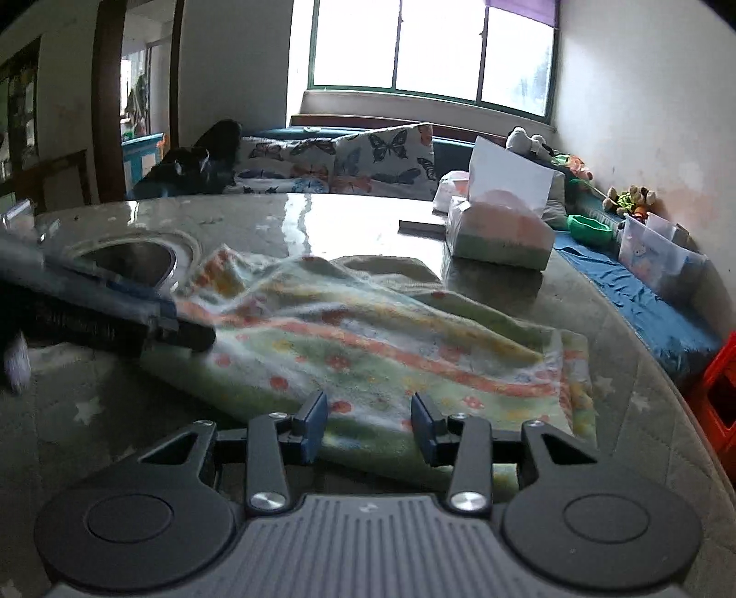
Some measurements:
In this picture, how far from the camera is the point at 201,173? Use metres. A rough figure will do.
1.37 metres
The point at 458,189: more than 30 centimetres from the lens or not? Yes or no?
yes
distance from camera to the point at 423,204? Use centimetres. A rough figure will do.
57 centimetres
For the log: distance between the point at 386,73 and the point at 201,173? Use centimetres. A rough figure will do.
177 centimetres
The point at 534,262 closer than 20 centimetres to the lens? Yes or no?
no
